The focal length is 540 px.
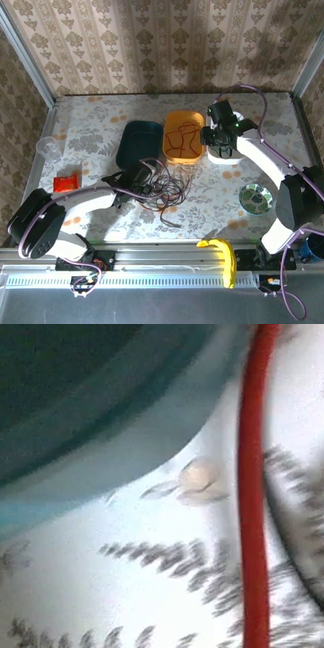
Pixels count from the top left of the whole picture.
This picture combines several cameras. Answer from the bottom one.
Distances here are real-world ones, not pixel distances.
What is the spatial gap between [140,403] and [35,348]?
8.1cm

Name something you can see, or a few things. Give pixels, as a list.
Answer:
- red cable [252,551]

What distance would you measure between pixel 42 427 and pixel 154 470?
0.067 m

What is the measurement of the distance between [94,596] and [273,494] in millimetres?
48

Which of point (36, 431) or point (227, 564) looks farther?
point (227, 564)

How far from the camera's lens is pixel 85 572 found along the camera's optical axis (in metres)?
0.129

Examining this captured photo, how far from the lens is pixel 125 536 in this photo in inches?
5.03

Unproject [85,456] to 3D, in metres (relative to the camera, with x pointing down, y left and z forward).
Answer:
(-0.003, 0.009, 0.068)

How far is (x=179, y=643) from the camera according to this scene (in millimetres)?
121

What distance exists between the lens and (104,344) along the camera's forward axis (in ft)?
0.431

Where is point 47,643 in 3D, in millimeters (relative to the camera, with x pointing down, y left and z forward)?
(37, 27, 128)

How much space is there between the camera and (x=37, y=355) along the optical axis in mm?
135

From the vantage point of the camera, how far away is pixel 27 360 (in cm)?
13.6

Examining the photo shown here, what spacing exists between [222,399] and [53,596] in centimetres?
6.1

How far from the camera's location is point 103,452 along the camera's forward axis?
0.071 m

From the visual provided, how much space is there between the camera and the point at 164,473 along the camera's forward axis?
12.8 centimetres

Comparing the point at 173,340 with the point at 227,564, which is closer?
the point at 173,340
